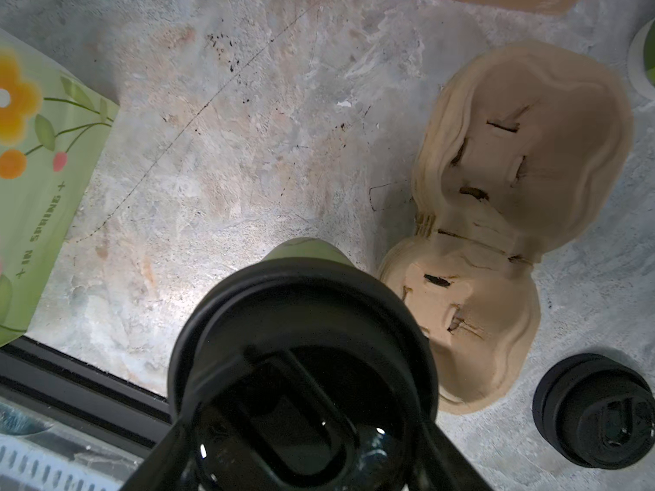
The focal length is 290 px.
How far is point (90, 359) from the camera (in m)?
0.27
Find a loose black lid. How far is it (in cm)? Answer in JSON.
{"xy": [595, 409], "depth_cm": 23.2}
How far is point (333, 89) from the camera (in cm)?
23.7
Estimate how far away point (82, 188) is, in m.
0.24
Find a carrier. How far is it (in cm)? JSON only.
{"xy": [527, 157], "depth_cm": 21.0}
